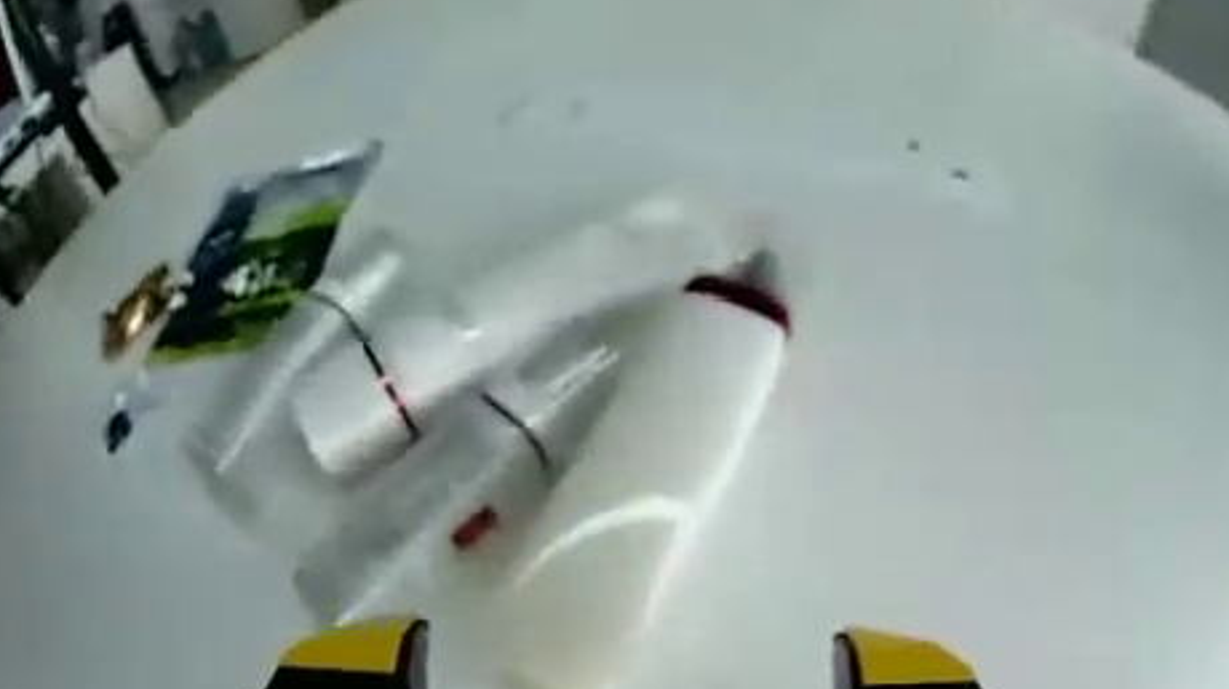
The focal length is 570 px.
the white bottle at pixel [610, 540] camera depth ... 132 mm.
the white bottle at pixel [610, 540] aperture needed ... 36 mm.
